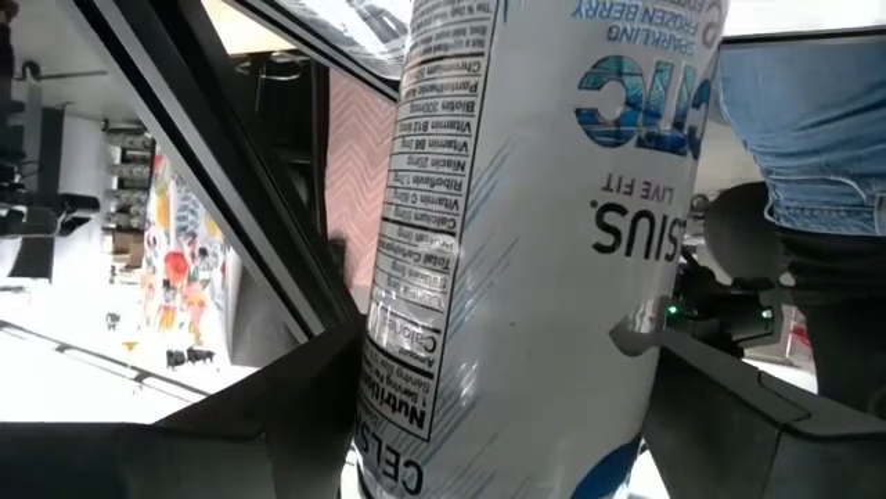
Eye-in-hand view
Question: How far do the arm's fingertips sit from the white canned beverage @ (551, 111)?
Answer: roughly 5.8 centimeters

